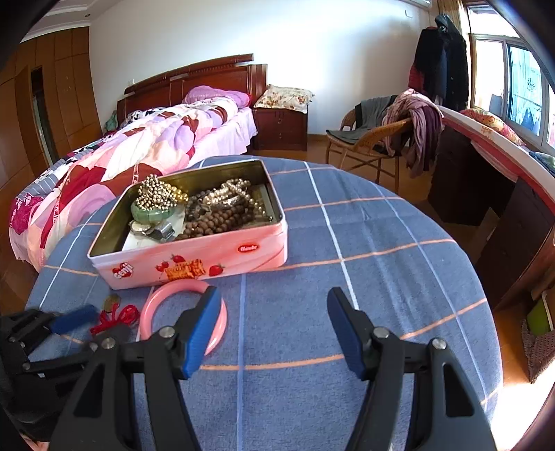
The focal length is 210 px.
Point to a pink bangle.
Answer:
(153, 309)

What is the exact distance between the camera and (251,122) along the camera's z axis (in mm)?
1790

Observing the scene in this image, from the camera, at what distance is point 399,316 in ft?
0.46

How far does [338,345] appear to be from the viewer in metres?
0.13

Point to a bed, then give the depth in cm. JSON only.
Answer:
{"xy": [139, 146], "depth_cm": 70.3}

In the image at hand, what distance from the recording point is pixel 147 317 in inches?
5.91

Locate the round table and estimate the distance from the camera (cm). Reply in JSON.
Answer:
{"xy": [382, 243], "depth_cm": 20.0}

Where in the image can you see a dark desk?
(486,173)

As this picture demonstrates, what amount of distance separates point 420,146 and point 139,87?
300.2 cm

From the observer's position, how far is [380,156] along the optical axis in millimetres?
957

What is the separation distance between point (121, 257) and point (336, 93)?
2.48 meters

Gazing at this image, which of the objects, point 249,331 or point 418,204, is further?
point 418,204

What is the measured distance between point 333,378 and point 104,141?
175.6 centimetres

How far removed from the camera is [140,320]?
146 millimetres

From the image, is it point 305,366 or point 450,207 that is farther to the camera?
point 450,207

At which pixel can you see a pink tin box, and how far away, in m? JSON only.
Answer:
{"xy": [194, 260], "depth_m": 0.170}

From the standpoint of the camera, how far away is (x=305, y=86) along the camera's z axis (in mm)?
1856

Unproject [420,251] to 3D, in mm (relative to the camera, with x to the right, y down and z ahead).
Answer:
(157, 16, 183)

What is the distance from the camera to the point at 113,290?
17.6cm

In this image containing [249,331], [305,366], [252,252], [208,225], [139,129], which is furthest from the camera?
[139,129]

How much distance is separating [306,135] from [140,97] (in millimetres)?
2126

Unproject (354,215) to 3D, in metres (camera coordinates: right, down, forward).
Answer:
(0.098, -0.024, 0.235)
